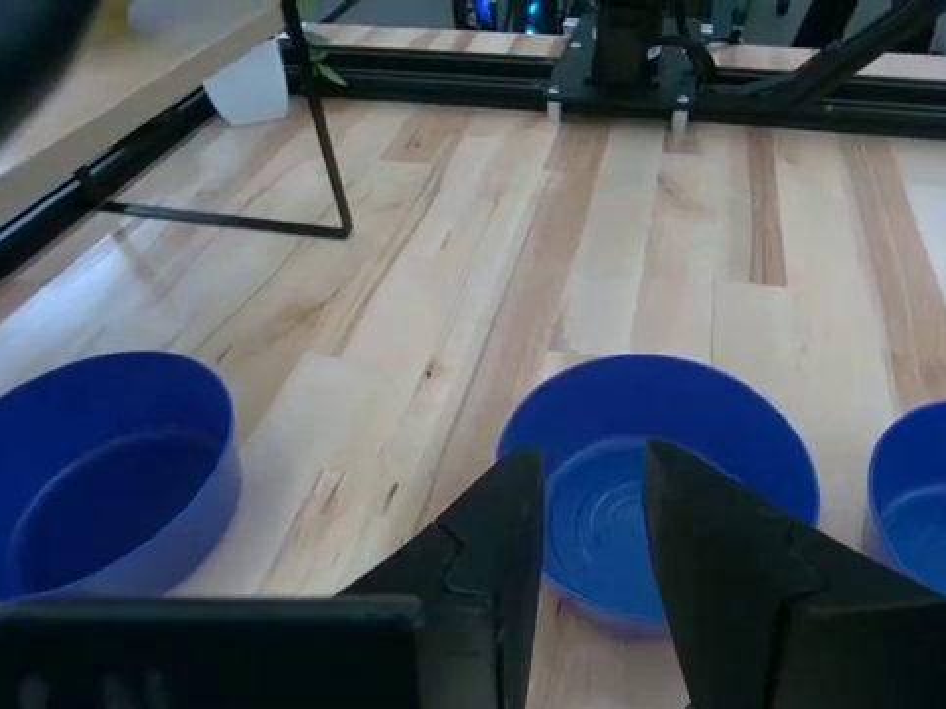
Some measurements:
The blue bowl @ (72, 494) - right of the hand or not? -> no
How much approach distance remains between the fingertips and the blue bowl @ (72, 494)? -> around 0.155 m
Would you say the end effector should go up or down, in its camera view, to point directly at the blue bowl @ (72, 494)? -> down
